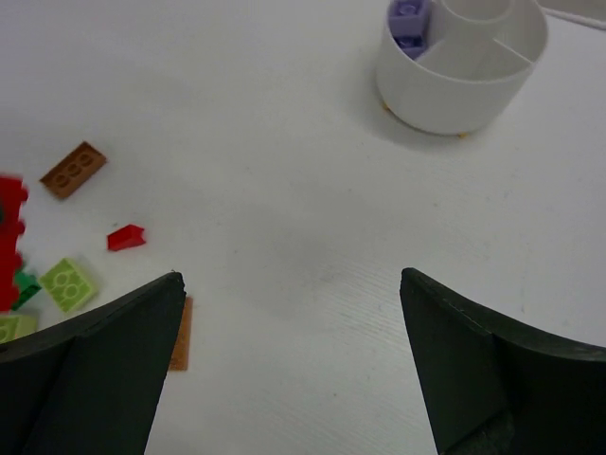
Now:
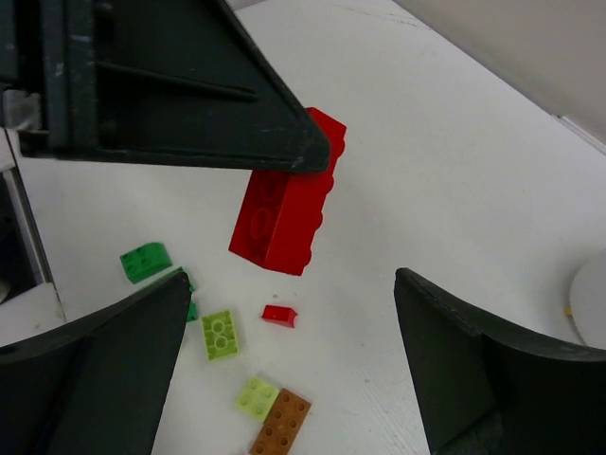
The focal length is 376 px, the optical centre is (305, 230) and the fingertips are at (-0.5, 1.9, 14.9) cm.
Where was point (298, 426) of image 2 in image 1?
[190, 321]
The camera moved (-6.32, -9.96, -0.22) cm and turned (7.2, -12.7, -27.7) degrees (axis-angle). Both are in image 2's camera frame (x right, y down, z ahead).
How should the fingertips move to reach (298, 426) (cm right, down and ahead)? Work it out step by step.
Match in image 1: (190, 321)
Lens distortion: small
Corrected for the turn = (190, 321) rotated by (-7.2, 12.7, 27.7) degrees = (233, 321)
Shift in y = 321 - 426 = -105 px
Pixels from centre = 321 - 230 = 91 px
Depth = (focal length * move down - pixels from centre * move ahead) / shift = (376 * (-9.96) - 91 * (-0.22)) / (-105) = (-3744.96 - (-20.02)) / (-105) = -3724.94 / (-105) = 35.5 cm
Right of the camera ~ -0.6 cm
Down from the camera ~ 18.7 cm
Offset = (right, down, depth) - fingertips = (-0.6, 18.7, 35.5) - (-0.5, 1.9, 14.9) = (-0.1, 16.8, 20.6) cm
Between the fingers? no
